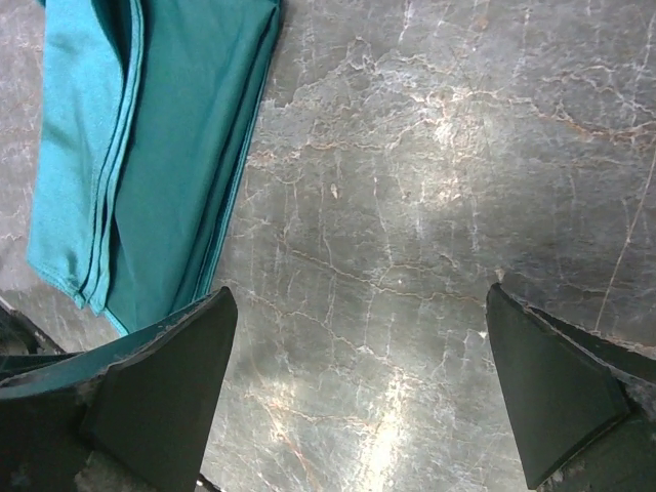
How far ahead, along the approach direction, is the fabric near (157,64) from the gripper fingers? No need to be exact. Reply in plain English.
Counting only the direction the gripper points, the fabric near (157,64) is ahead of the jaw tips by 13 centimetres.
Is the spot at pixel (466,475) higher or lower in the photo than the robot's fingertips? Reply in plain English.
The spot at pixel (466,475) is lower in the photo.
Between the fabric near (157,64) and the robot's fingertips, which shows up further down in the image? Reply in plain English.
In the image, the robot's fingertips appear further down.
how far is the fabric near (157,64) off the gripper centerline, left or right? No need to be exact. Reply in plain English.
I need to move sideways to line up with the fabric near (157,64), and the move is 10 centimetres left.
